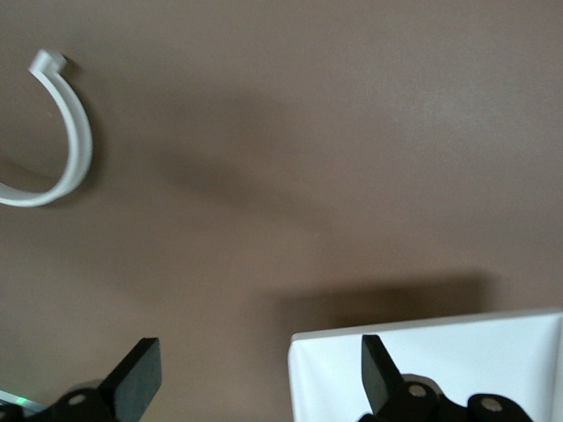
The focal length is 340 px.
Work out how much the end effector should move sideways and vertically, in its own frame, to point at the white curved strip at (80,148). Left by 19.8 cm, up by 11.4 cm.
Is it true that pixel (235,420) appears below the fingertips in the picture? Yes.
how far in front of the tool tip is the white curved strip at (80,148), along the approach 19.1 cm.
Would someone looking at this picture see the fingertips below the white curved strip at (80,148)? Yes.
